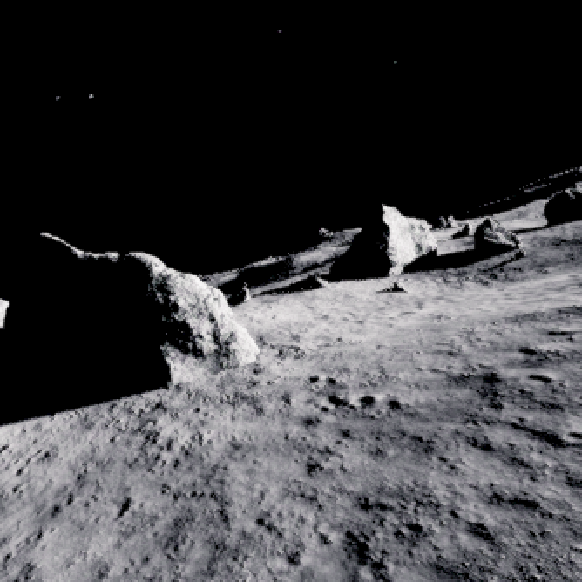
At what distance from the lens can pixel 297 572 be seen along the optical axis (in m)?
8.68

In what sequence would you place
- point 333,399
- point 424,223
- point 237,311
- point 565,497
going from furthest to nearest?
point 424,223 → point 237,311 → point 333,399 → point 565,497

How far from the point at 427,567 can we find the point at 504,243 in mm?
59086

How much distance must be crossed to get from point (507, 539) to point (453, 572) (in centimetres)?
109

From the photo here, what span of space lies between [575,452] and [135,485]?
10.1 m

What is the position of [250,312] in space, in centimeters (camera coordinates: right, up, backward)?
(-324, -192, -4262)

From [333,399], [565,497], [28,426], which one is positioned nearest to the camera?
[565,497]

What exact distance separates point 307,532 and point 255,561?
115 cm

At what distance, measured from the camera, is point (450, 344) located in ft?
69.5

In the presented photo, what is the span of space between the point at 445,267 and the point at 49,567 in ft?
185

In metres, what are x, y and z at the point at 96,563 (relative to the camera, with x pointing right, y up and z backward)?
(-3.90, -5.49, -10.27)

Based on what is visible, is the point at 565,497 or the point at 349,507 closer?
the point at 565,497

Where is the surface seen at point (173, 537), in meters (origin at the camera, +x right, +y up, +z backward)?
(-2.41, -5.07, -10.68)

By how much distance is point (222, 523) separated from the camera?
426 inches

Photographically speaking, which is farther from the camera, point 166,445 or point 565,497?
point 166,445

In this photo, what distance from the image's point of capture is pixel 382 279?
5944 centimetres

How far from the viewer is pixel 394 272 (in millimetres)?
60807

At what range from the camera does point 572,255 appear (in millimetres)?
52427

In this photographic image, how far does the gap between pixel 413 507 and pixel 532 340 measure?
10.7m

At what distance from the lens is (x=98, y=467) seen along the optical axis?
15366 millimetres

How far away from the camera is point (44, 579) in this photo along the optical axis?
32.9 feet

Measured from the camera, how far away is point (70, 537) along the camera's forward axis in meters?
11.5

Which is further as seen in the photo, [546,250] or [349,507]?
[546,250]
